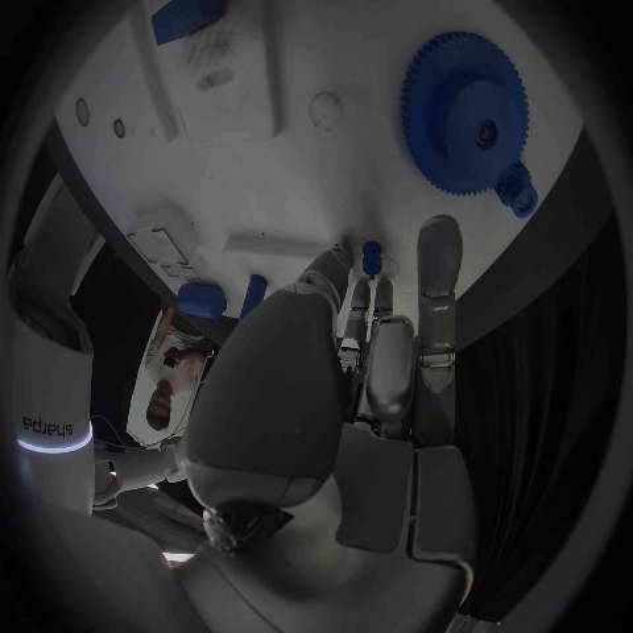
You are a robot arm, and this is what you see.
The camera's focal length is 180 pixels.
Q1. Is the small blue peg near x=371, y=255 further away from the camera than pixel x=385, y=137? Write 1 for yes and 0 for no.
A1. 1

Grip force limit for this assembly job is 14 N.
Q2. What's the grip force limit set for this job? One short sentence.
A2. The grip force limit is 14 N.

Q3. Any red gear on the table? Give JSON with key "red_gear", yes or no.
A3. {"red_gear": "no"}

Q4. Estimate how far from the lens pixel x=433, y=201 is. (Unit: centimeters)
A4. Approx. 8.4 centimetres

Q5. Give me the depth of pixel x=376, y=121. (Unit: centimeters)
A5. Approx. 6.1 centimetres

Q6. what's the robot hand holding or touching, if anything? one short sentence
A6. A small blue part is right at its fingertips, but it's not clear whether it's actually gripped.

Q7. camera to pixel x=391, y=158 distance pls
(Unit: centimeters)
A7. Approx. 7.4 centimetres

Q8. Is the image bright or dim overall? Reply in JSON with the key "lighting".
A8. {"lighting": "dim"}

